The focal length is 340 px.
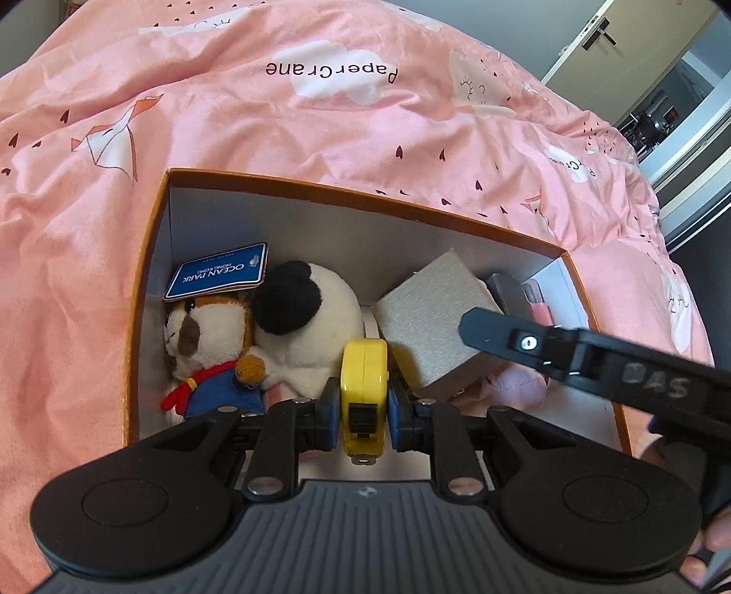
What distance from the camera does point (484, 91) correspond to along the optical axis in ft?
1.929

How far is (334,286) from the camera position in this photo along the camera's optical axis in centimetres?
18.2

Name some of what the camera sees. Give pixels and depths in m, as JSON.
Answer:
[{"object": "black ear", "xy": [286, 301], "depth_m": 0.159}, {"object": "storage box", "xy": [365, 199], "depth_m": 0.176}, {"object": "pink duvet", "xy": [319, 128], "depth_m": 0.341}, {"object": "blue outfit", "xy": [227, 391], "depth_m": 0.158}]

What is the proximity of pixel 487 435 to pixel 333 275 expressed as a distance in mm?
128

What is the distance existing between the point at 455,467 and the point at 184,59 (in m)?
0.460

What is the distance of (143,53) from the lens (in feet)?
0.854

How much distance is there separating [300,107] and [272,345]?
0.322m

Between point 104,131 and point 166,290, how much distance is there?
211 mm

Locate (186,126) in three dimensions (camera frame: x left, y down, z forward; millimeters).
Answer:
(172, -170, 258)

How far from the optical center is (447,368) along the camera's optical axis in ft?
0.541

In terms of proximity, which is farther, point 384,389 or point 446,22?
point 446,22

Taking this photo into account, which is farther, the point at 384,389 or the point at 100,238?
the point at 100,238

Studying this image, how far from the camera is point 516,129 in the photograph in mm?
571

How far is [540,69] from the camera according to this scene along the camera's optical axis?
4.658 ft

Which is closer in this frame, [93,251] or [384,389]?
[384,389]

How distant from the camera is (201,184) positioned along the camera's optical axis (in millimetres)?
142

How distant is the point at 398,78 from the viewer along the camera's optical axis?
391mm

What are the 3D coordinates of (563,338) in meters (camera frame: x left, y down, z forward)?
(-0.074, 0.013, 0.113)
